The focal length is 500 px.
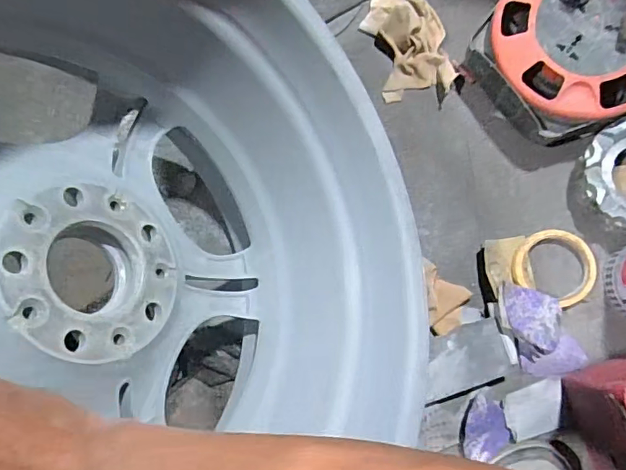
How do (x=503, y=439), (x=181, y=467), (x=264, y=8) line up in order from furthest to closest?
(x=503, y=439) > (x=264, y=8) > (x=181, y=467)

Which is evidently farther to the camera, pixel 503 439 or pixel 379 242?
pixel 503 439

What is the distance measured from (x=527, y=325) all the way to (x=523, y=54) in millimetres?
307

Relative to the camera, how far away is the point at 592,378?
20.00 inches

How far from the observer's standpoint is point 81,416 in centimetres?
29.3

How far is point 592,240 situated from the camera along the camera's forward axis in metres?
0.583

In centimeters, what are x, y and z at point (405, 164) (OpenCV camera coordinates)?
(11.6, -8.8, 61.5)

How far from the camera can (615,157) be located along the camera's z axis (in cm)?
55.7

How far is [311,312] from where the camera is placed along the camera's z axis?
0.496 metres

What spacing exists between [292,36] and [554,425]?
51.1 centimetres

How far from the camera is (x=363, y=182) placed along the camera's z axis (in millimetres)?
482

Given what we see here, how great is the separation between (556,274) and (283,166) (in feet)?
1.179

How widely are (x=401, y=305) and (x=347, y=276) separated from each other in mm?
64

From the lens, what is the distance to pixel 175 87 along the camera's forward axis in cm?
49.0

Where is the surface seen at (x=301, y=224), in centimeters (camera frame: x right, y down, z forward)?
(-1.1, -1.1, 51.9)

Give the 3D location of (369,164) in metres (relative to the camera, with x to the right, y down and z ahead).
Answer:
(0.055, -0.069, 0.478)

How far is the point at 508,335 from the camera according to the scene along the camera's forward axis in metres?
0.562

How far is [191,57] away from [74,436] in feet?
1.087

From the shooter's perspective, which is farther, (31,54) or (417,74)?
(417,74)

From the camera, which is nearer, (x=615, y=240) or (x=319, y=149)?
(x=319, y=149)

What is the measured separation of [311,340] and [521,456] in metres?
0.286

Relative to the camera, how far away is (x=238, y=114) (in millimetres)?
501

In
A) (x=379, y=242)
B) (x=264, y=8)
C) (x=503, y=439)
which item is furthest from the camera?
(x=503, y=439)
